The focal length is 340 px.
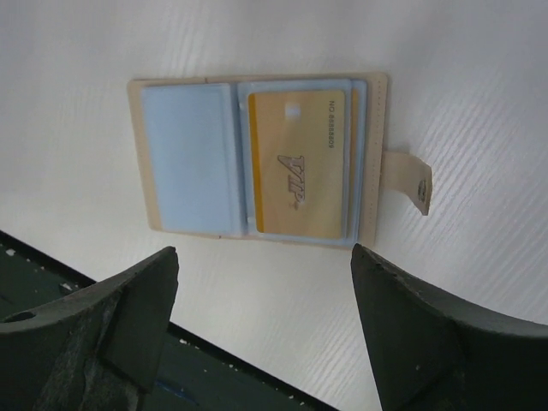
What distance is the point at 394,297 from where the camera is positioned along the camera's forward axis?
0.323 ft

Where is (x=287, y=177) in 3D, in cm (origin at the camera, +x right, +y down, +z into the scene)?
(0.8, -1.8, 20.2)

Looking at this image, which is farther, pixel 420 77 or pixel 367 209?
pixel 367 209

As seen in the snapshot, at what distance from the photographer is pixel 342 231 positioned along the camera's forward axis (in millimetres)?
206

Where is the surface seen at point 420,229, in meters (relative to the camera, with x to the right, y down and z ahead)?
(0.086, 0.013, 0.196)

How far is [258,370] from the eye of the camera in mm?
277

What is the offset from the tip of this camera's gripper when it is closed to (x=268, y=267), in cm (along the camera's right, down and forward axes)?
(0.0, 2.1, 8.7)

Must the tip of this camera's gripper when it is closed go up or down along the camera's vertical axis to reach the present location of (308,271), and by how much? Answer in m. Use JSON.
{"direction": "down", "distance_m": 0.022}

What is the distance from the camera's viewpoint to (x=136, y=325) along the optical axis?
0.10 metres

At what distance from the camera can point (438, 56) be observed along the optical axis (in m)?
0.16

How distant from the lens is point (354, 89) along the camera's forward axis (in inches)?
6.99

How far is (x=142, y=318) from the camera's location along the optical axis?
4.08 inches

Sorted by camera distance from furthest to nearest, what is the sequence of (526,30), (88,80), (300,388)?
(300,388) → (88,80) → (526,30)

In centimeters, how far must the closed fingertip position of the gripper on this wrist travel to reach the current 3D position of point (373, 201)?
8.2

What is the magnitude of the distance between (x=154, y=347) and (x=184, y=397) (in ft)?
0.77

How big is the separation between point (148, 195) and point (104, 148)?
46 mm

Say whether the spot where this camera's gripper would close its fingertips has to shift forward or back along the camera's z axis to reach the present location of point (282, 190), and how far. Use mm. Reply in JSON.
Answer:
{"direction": "forward", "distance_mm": 57}

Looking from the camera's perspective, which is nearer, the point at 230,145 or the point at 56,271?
the point at 230,145

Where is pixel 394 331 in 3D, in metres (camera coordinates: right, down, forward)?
(0.036, 0.036, 0.099)

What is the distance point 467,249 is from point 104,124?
0.25m

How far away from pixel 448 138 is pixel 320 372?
19.1 centimetres

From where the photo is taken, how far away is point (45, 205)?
0.907ft

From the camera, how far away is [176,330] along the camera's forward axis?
286 millimetres

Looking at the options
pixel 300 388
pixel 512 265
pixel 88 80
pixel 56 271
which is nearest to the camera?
pixel 512 265

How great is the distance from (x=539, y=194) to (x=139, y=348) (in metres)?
0.20

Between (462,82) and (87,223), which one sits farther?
(87,223)

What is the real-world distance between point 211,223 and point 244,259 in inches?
1.41
